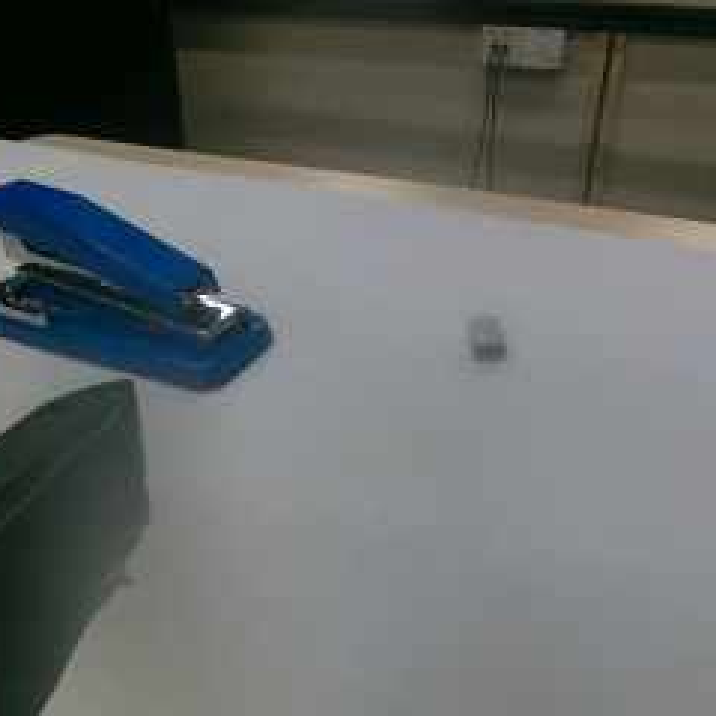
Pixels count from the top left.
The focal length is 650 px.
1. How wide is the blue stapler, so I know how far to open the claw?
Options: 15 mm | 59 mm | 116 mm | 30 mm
59 mm
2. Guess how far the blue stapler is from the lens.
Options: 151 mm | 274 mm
274 mm
